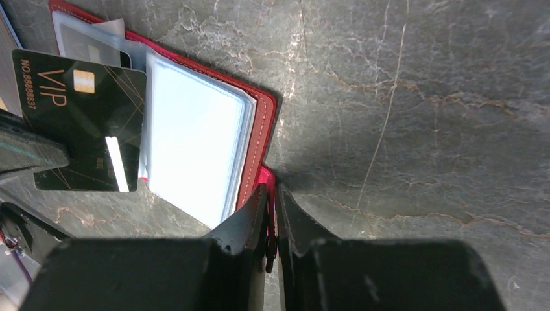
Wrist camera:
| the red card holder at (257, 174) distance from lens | 15.2 cm. |
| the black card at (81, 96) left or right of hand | Left. |
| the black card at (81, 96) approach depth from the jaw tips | 3.5 cm. |
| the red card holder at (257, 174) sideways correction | 0.8 cm to the left. |
